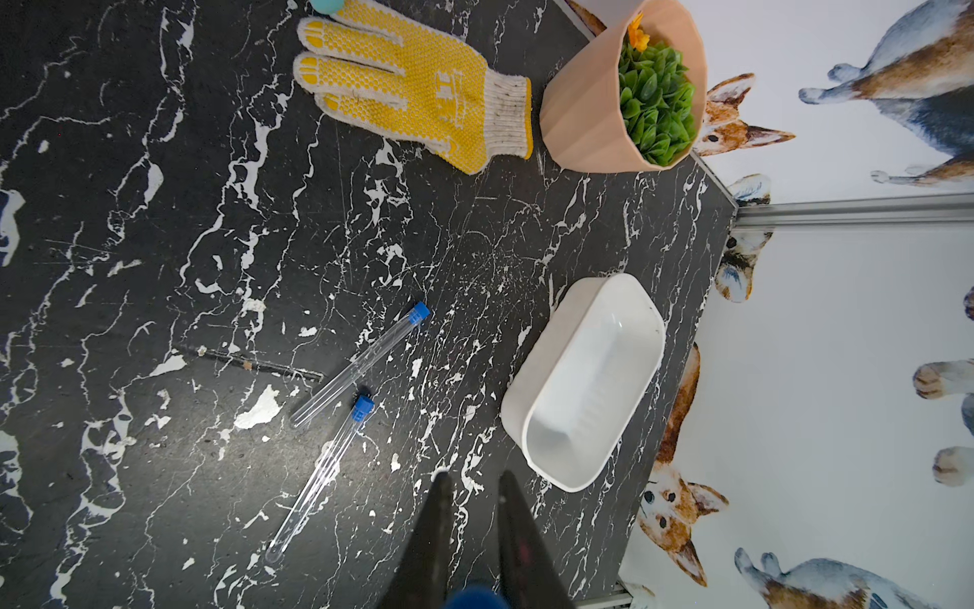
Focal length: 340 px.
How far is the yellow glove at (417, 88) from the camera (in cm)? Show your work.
Actual size ≈ 23.0 cm
Opposite edges: (299, 35), (531, 139)
Apparent size = √((531 - 299)² + (139 - 35)²) = 254 px
Depth = focal length × actual size / apparent size = 340 × 23.0 / 254 = 30.8 cm
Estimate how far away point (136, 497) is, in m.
0.27
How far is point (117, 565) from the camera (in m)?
0.27
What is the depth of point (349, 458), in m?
0.34
